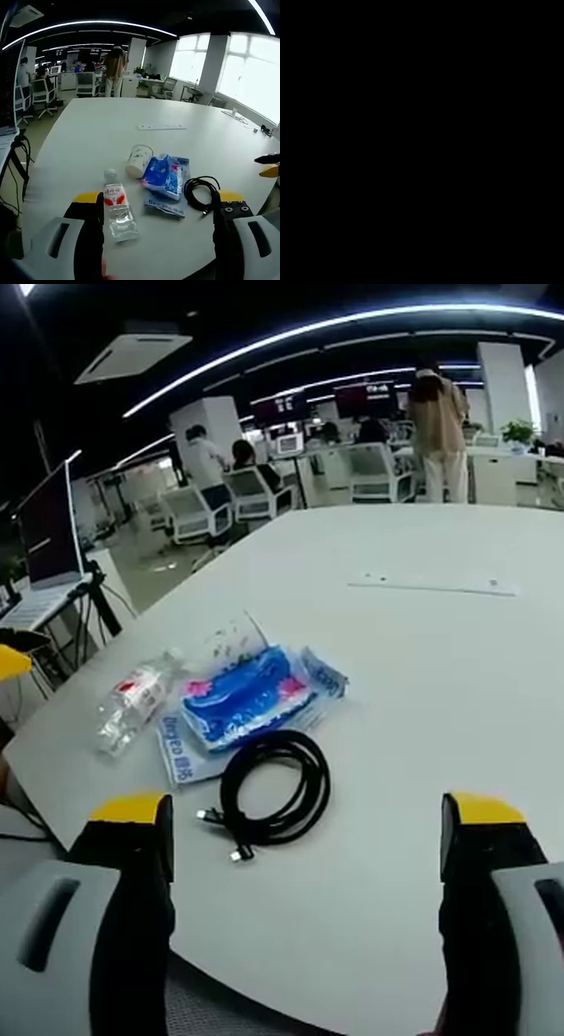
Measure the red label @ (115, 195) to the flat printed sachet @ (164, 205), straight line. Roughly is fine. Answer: 11 cm
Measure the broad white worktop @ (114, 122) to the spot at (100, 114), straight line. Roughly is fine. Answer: 15 cm
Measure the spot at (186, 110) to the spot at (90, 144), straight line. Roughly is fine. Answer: 86 cm
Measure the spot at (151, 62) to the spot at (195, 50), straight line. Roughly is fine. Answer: 326 cm
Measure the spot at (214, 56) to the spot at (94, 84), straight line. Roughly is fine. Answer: 300 cm
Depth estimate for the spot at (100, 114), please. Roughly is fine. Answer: 69 cm
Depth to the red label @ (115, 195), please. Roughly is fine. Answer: 22 cm
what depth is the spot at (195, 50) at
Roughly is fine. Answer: 288 cm
